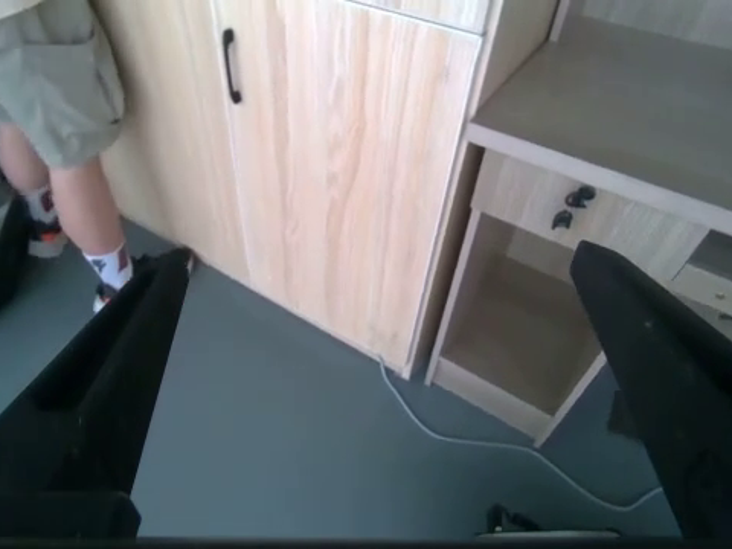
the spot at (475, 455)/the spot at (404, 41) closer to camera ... spot at (404, 41)
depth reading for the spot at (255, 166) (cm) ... 92.3
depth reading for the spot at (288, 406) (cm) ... 106.8
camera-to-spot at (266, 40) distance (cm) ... 74.3
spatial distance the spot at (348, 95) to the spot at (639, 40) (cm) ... 49.0
